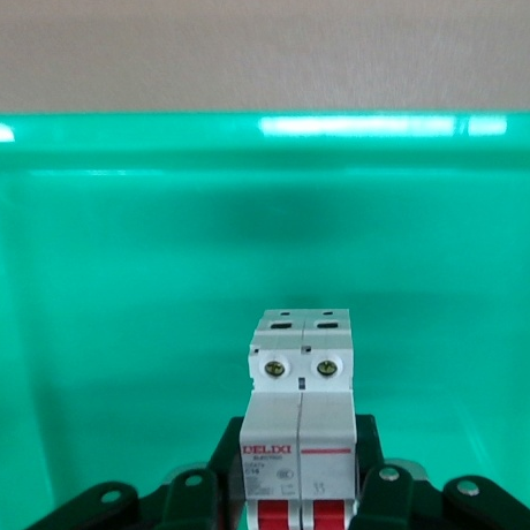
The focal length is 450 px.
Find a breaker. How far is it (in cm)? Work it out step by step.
Location: (298, 430)
Endpoints: (241, 431), (355, 429)
Span in pixels = sqrt((355 - 241)^2 + (431 - 429)^2) = 114 px
True span ≈ 3.5 cm
Distance from the camera = focal length * true span / span in pixels = 450 * 3.5 / 114 = 13.8 cm
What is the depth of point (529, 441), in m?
0.244
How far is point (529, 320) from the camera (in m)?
0.226
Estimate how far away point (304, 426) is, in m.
0.138
